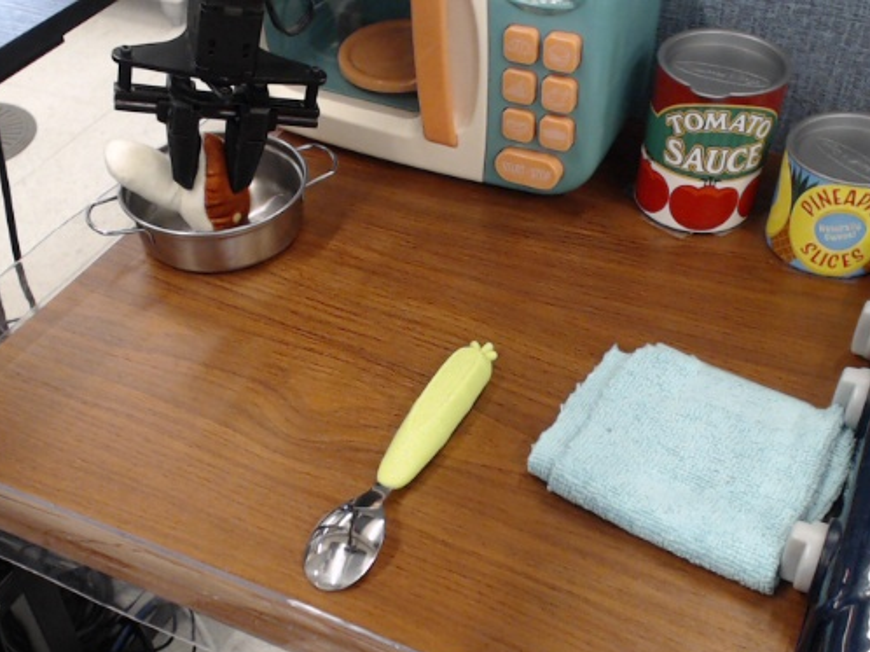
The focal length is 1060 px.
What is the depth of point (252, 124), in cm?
53.3
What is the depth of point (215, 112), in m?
0.533
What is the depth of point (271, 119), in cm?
54.4
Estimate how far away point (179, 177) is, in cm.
54.5
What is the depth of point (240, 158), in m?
0.546
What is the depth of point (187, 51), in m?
0.520
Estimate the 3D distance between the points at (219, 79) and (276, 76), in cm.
3.0
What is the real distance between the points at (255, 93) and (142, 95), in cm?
5.5
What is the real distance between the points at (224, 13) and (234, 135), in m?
0.076
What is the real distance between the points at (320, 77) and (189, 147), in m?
0.075
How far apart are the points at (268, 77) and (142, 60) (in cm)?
6.0
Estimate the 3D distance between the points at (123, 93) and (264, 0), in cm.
8.5
